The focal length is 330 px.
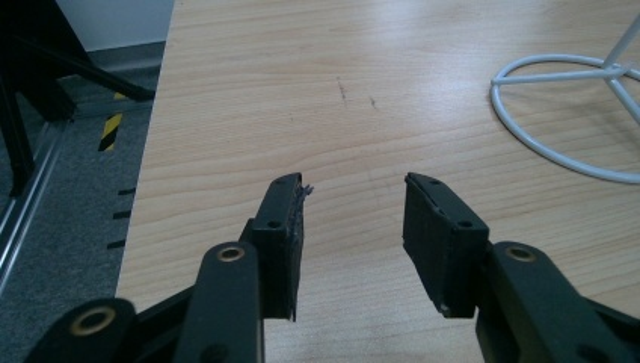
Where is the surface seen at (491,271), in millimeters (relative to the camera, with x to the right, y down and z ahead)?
(36, 19, 69)

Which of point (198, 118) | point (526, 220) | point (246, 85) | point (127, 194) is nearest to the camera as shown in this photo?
point (526, 220)

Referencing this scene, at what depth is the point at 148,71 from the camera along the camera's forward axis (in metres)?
1.310

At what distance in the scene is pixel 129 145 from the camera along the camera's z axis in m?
1.101

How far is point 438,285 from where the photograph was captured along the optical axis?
80 mm

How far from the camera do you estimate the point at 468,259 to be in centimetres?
7.4

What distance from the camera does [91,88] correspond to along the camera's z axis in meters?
1.312

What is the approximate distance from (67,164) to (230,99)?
1.101 meters

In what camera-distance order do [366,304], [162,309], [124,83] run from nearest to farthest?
[162,309], [366,304], [124,83]

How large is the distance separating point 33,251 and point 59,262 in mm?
92

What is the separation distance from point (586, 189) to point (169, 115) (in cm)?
28.9

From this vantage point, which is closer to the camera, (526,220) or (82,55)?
(526,220)

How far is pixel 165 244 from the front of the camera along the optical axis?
184 millimetres

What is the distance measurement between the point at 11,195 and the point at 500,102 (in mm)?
1315

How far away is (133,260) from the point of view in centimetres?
17.8

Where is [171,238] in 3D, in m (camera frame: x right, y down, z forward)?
(-0.085, 0.032, 0.186)

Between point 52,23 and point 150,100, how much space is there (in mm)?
363

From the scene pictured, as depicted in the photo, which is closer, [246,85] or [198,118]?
[198,118]

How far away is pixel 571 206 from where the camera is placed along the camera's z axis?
0.189 m

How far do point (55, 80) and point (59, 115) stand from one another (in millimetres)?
122

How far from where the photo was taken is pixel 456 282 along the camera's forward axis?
0.251ft

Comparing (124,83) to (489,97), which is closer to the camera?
(489,97)

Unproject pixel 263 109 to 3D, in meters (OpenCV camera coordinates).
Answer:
(-0.044, -0.056, 0.253)
